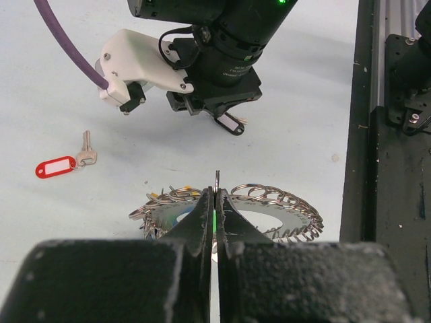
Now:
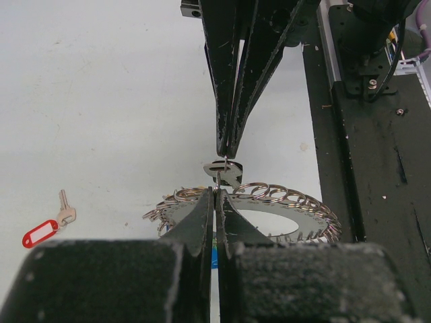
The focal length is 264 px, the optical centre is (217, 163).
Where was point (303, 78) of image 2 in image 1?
[348, 93]
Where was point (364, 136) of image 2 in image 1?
[394, 165]
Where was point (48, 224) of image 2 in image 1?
[66, 160]
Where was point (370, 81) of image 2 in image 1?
[413, 115]
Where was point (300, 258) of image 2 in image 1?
on the gripper
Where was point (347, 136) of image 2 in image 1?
[378, 160]
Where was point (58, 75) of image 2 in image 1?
[107, 17]
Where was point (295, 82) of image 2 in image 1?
[340, 95]
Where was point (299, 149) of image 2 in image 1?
[330, 158]
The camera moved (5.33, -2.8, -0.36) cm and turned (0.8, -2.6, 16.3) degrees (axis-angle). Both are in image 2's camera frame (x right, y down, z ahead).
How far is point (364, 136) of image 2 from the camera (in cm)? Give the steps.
Same point in image 1: (394, 165)
Lens distortion: small
With the camera's turn undone = (394, 165) rotated by (-0.8, 2.6, -16.3) degrees = (405, 116)
Parallax in x = 405 - 364 = 41 px
Pixels from centre = 405 - 217 = 188 px
Depth = (focal length * move right - pixels from centre * move ahead) / parallax = (264 * 5.33 - 188 * (-0.36)) / 41 = (1407.12 - (-67.68)) / 41 = 1474.8 / 41 = 36.0 cm
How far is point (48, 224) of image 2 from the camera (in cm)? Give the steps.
Same point in image 1: (66, 160)
Lens distortion: small
With the camera's turn undone = (66, 160) rotated by (-0.8, 2.6, -16.3) degrees = (87, 204)
Parallax in x = 87 - 48 = 39 px
Pixels from centre = 87 - 217 = -130 px
Depth = (focal length * move right - pixels from centre * move ahead) / parallax = (264 * 5.33 - (-130) * (-0.36)) / 39 = (1407.12 - 46.8) / 39 = 1360.32 / 39 = 34.9 cm
